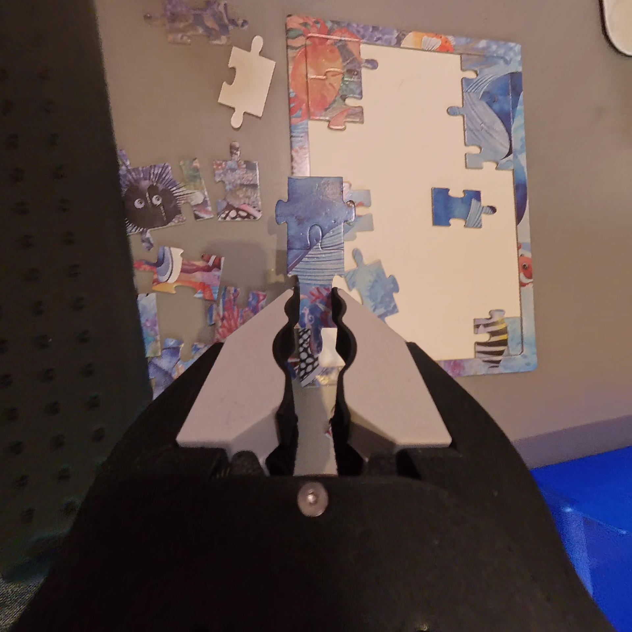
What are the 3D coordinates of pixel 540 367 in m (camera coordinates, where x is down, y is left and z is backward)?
(0.048, -0.206, -0.243)

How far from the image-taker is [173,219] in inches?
7.90

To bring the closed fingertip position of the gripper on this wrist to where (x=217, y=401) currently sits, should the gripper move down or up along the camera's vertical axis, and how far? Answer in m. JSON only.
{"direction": "down", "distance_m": 0.038}

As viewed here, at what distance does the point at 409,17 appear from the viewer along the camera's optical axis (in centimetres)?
23.2

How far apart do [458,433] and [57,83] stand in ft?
0.964

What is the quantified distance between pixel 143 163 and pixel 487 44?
0.317 metres

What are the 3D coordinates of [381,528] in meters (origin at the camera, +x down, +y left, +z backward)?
(0.037, -0.011, -0.046)

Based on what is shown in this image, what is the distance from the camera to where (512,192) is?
0.243m

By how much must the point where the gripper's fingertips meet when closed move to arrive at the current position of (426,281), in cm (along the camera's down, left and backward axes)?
(-1.5, -9.4, -7.6)

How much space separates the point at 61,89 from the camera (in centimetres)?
17.4

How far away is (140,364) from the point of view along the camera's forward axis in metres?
0.190

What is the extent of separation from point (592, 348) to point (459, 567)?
31.8 centimetres

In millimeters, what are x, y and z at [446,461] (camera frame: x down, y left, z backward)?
(33, -29, -60)

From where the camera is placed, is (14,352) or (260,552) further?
(14,352)

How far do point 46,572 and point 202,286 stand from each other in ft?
0.675

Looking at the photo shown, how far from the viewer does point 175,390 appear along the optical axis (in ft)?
0.248

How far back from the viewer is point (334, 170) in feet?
0.720

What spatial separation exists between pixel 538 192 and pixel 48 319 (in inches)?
15.86

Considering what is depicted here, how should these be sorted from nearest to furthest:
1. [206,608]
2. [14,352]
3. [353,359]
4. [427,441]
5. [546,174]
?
[206,608]
[427,441]
[353,359]
[14,352]
[546,174]

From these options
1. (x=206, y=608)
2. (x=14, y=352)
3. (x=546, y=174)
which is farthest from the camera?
(x=546, y=174)

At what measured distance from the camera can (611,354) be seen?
9.99 inches

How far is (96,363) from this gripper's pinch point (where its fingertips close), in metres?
0.153

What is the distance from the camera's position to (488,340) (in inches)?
9.30

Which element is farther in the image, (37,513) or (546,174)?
(546,174)

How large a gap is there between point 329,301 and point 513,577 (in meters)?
0.125

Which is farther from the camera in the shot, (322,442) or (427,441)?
(322,442)

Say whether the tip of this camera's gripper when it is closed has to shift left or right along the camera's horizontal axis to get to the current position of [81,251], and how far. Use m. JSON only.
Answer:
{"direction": "left", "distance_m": 0.155}
